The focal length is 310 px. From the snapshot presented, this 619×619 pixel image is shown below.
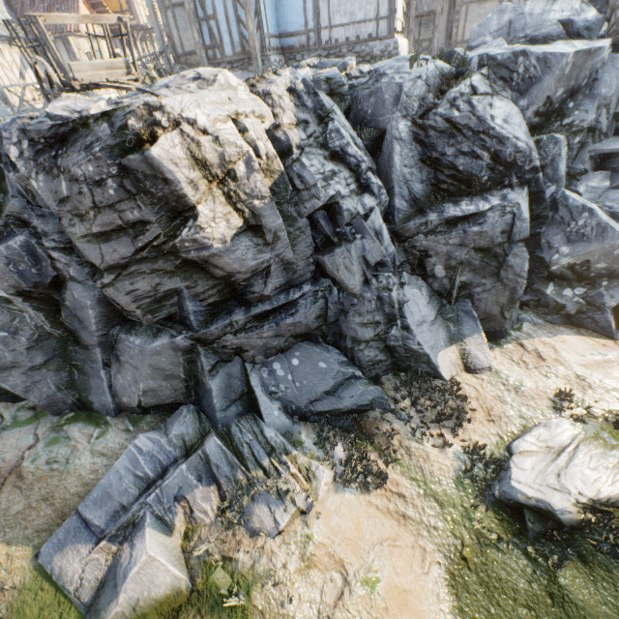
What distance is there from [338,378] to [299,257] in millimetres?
3487

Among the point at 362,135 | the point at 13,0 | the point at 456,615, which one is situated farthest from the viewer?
the point at 13,0

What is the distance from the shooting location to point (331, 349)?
8.71 meters

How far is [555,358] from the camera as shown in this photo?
1012 cm

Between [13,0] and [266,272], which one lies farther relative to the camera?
[13,0]

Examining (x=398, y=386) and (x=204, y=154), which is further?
(x=398, y=386)

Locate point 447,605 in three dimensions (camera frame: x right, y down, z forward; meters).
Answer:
(2.62, 5.63, 5.88)

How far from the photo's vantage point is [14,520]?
6.85 m

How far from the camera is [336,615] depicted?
219 inches

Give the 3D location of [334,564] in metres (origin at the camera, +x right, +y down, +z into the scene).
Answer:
(0.49, 5.03, 6.11)

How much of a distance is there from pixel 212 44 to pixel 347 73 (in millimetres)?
7500

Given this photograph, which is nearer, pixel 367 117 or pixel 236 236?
pixel 236 236

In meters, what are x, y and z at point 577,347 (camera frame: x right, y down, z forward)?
(9.34, 1.33, 10.77)

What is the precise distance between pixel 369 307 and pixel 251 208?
13.0ft

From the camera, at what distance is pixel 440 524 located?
6.88 m

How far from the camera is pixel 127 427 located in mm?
8406

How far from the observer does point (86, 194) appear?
5629mm

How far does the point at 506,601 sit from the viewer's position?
599 centimetres

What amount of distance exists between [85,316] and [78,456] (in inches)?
143

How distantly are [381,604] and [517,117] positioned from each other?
12.6 m

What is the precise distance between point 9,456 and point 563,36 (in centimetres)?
2129

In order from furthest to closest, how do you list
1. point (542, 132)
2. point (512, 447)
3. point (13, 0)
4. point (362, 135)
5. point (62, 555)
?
point (13, 0)
point (542, 132)
point (362, 135)
point (512, 447)
point (62, 555)

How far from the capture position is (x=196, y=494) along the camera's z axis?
275 inches
